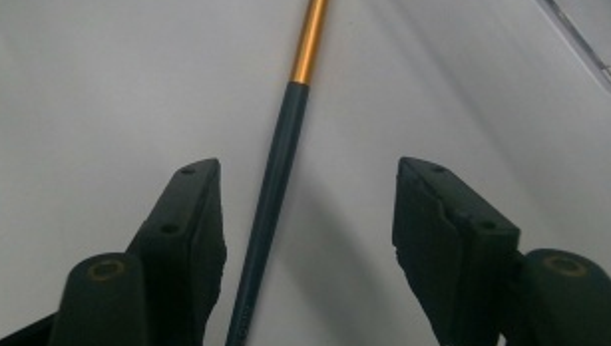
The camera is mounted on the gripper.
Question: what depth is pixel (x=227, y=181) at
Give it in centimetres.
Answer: 14.1 centimetres.

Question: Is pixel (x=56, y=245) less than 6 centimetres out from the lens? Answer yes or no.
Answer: No.

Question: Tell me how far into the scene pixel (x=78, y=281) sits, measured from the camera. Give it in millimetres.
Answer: 61 millimetres.

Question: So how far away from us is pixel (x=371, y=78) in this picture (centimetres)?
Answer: 14.4 centimetres.

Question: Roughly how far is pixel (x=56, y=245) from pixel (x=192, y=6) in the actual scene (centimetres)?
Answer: 9.4 centimetres.

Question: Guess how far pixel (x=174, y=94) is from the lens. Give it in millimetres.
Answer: 144 millimetres.

